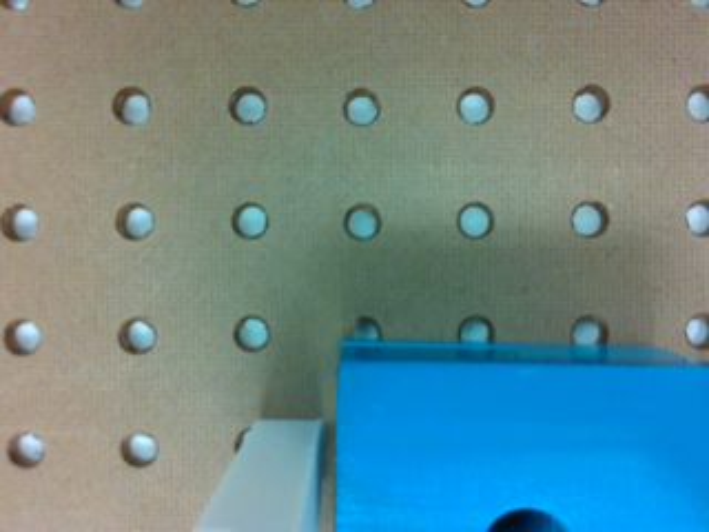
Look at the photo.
the point at (413, 205) depth value: 15 cm
the point at (120, 56) to the point at (634, 138) straight line: 11 cm
camera depth of the point at (129, 488): 15 cm
distance camera to the point at (120, 56): 15 cm
